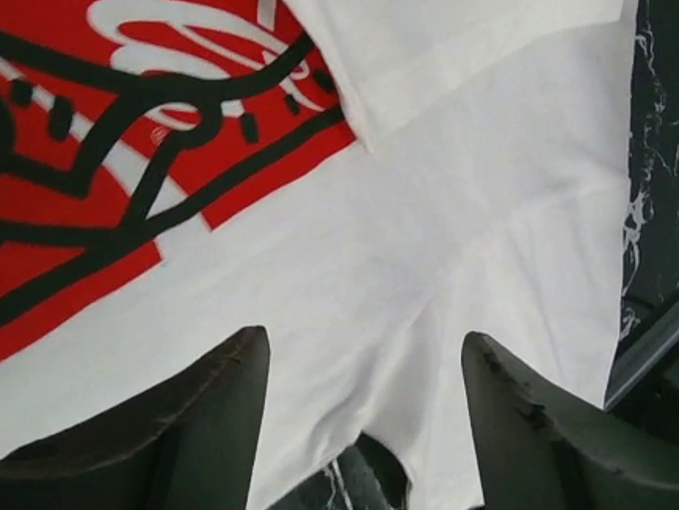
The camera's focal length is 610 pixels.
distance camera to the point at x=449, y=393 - 32.9 cm
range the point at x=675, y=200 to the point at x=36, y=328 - 43.1 cm
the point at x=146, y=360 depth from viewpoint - 22.3 cm
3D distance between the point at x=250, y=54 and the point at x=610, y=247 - 27.3 cm
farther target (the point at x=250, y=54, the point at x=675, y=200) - The point at x=675, y=200
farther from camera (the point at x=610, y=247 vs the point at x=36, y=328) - The point at x=610, y=247
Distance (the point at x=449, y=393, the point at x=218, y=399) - 24.2 cm
